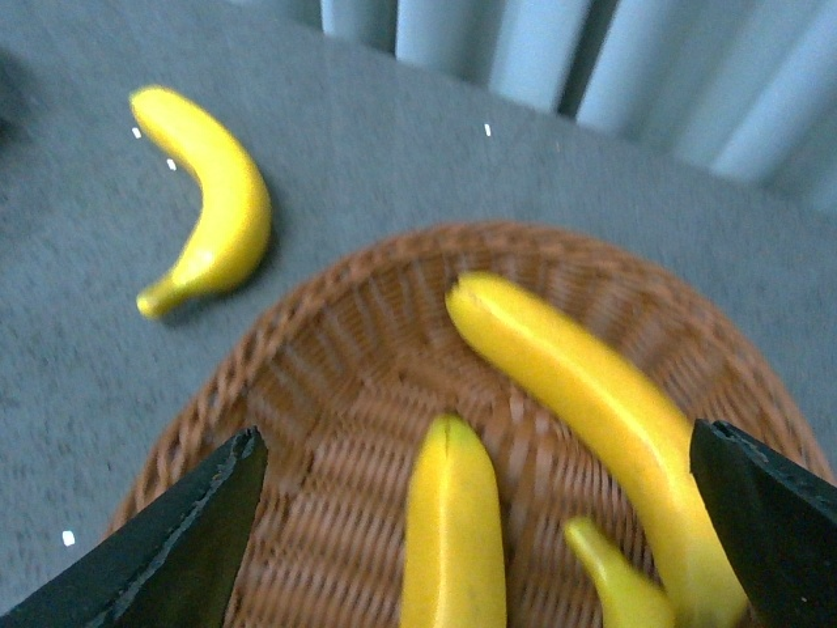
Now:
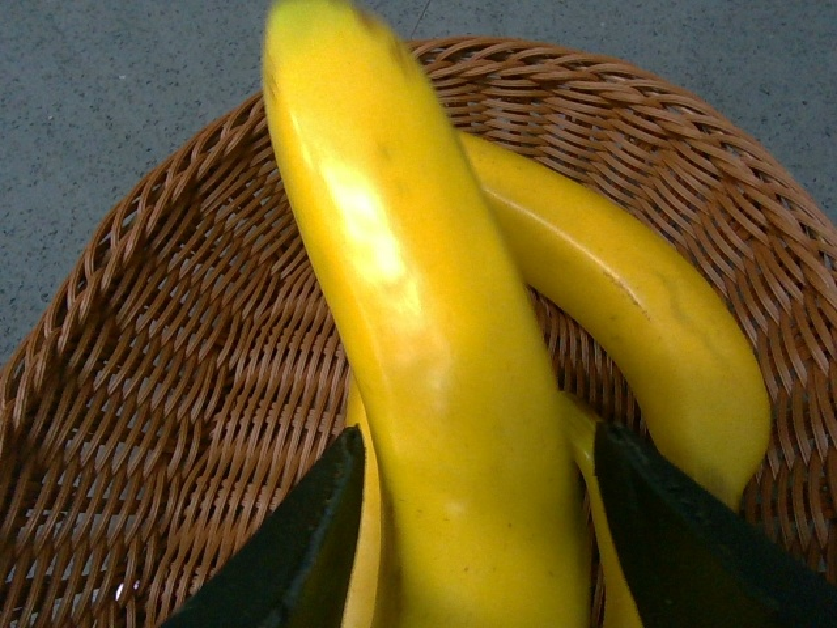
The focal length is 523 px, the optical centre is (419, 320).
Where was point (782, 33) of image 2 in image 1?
[775, 246]
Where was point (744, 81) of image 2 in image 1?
[745, 280]
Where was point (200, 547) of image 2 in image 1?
[274, 607]
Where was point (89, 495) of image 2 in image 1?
hidden
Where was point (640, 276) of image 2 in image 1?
[662, 441]
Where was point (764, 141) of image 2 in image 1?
[757, 333]
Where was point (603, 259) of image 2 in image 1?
[635, 422]
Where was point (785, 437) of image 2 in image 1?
hidden
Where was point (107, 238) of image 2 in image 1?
[255, 338]
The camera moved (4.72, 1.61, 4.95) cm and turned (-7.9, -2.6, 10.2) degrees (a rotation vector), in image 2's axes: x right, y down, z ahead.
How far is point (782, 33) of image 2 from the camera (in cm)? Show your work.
Same point in image 1: (775, 246)
Lens distortion: small
With the camera's turn undone = (775, 246) rotated by (7.9, 2.6, -10.2) degrees = (799, 97)
Disparity in y = 97 - 33 = 64 px
Pixels from centre = 97 - 320 = -223 px
Depth = (focal length · move down - pixels from centre · move ahead) / disparity = (523 · 1.61 - (-223) · 4.95) / 64 = (842.03 - (-1103.85)) / 64 = 1945.88 / 64 = 30.4 cm
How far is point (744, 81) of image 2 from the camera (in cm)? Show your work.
Same point in image 1: (745, 280)
Lens distortion: small
With the camera's turn undone = (745, 280) rotated by (7.9, 2.6, -10.2) degrees = (769, 141)
Disparity in y = 141 - 81 = 60 px
Pixels from centre = 141 - 320 = -179 px
Depth = (focal length · move down - pixels from centre · move ahead) / disparity = (523 · 1.61 - (-179) · 4.95) / 60 = (842.03 - (-886.05)) / 60 = 1728.08 / 60 = 28.8 cm
